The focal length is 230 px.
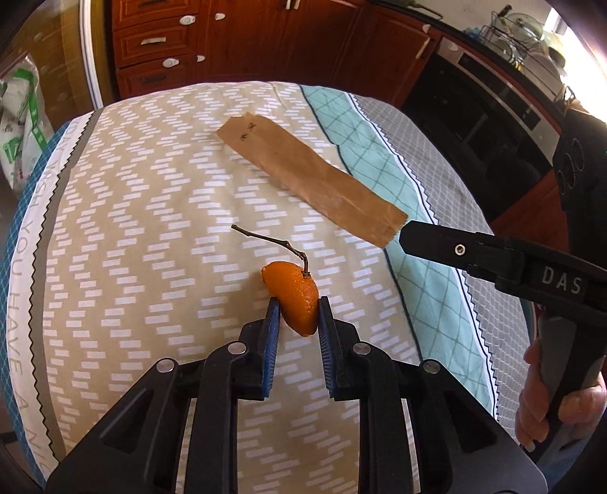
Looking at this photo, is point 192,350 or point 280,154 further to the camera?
point 280,154

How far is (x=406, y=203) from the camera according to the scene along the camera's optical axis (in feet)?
0.700

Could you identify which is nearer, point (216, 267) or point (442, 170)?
point (216, 267)

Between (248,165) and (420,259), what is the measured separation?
16.9 centimetres

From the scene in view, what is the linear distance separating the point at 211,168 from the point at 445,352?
24.4cm

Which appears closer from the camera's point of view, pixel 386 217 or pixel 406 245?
pixel 406 245

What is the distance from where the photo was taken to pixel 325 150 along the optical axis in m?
0.216

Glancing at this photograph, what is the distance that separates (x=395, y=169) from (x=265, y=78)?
3.747 feet

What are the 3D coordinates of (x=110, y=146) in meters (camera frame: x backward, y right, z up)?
(-0.164, -0.190, 0.102)

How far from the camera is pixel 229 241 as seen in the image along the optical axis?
5.94 inches

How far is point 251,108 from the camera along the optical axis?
0.742 ft

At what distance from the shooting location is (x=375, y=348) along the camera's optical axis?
7.4 centimetres

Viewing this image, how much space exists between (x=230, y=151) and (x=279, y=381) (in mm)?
182

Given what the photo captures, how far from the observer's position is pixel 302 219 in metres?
0.172

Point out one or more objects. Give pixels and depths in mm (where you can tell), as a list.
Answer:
- patterned tablecloth [133,266]: 126 mm
- plastic bag [19,125]
- oven [493,110]
- thin twig stem [280,242]: 158 mm

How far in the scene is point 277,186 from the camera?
0.596ft

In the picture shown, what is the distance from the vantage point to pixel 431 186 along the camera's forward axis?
23.9cm

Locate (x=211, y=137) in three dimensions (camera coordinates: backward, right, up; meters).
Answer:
(-0.192, -0.080, 0.103)
